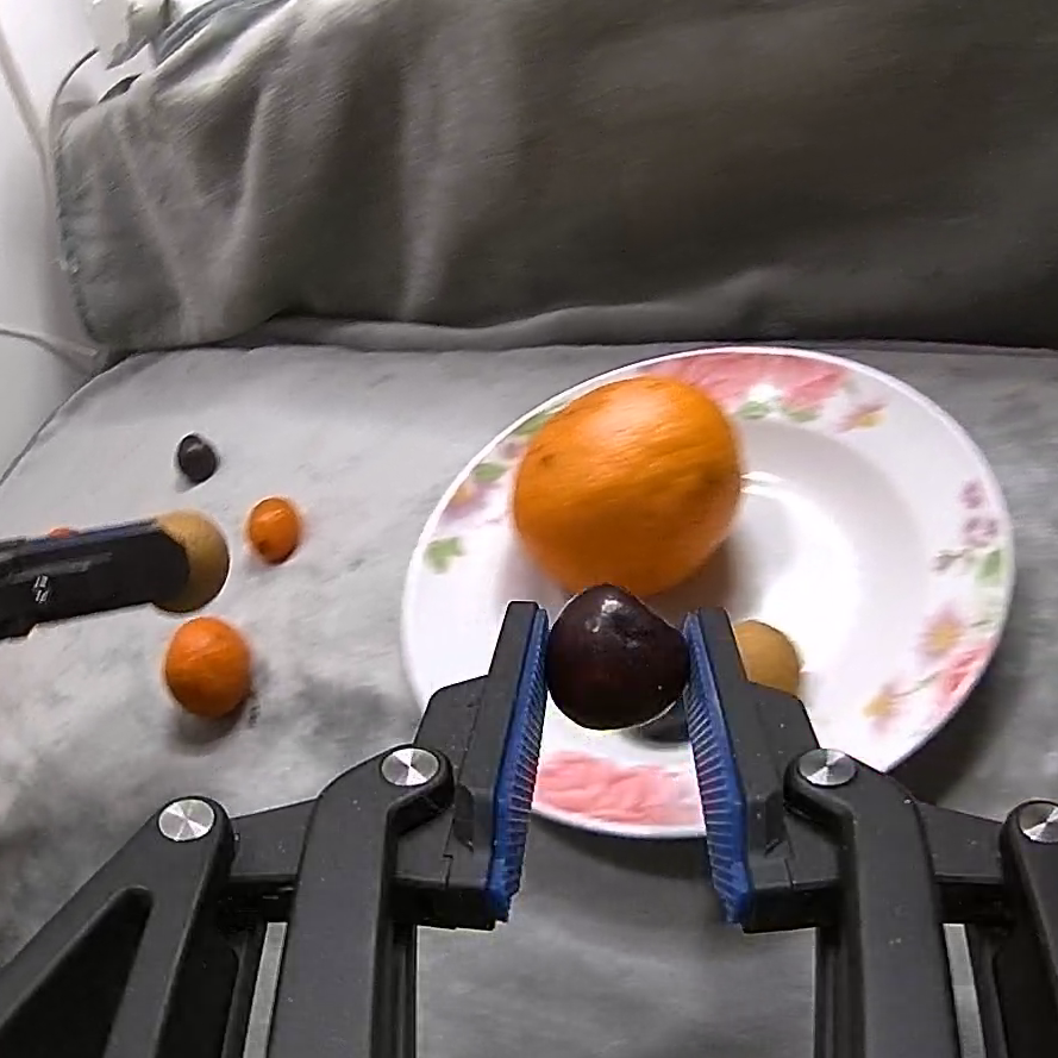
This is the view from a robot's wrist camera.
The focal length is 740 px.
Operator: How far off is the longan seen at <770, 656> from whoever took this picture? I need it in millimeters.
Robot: approx. 177 millimeters
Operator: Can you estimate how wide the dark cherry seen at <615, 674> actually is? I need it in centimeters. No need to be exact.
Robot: approx. 2 centimeters
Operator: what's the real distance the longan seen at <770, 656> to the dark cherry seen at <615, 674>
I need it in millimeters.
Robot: approx. 81 millimeters
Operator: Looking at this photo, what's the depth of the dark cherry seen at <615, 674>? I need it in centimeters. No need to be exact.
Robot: approx. 11 centimeters
